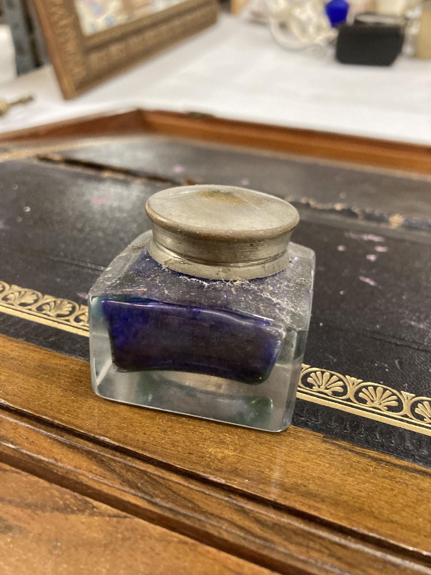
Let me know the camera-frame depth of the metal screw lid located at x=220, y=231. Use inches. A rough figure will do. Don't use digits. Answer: Seven inches
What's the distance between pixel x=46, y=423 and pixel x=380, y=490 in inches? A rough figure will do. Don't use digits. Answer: Three inches
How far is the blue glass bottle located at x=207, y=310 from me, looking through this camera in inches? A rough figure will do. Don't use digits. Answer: Seven inches
